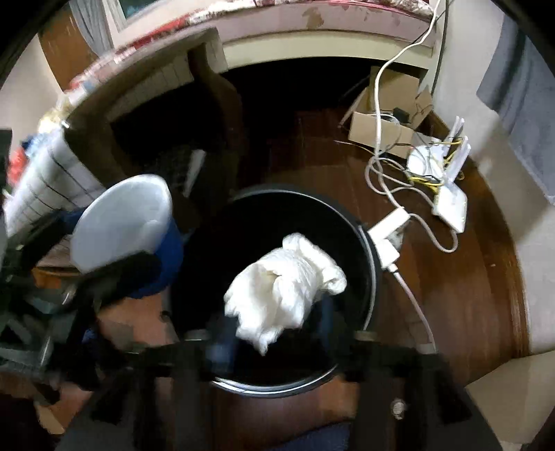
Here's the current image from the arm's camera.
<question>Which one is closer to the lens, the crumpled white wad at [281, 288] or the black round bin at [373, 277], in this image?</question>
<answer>crumpled white wad</answer>
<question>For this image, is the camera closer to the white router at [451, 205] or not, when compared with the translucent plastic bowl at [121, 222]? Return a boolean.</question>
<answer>False</answer>
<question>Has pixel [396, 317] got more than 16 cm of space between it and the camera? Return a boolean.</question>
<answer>True</answer>
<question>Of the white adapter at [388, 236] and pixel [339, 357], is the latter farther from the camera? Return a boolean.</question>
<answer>False</answer>
